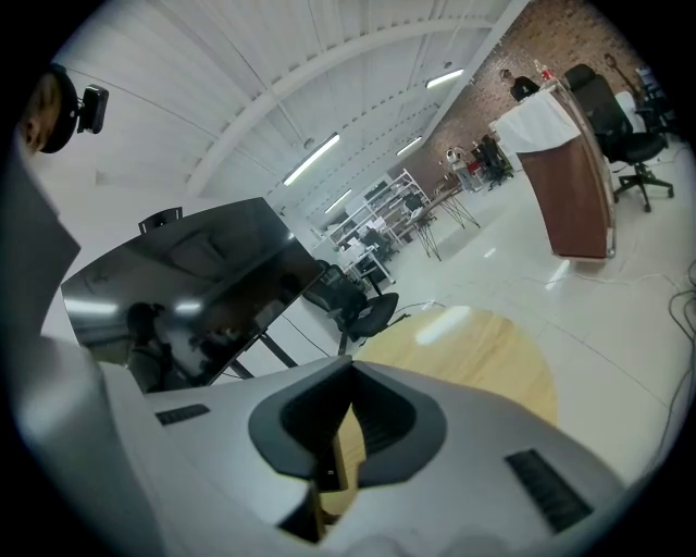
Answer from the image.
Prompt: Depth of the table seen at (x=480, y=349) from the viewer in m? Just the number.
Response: 0.24

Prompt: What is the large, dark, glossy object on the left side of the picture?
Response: A large display screen

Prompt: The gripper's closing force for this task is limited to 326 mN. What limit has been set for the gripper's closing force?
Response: The gripper's closing force is limited to 326 mN.

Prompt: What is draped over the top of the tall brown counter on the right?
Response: A white cloth

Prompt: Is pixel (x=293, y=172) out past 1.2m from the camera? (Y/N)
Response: Y

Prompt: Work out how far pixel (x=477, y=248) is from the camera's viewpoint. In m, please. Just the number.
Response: 1.65

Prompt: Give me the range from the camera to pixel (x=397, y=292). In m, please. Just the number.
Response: 2.37

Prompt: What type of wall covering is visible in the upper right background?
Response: Brick

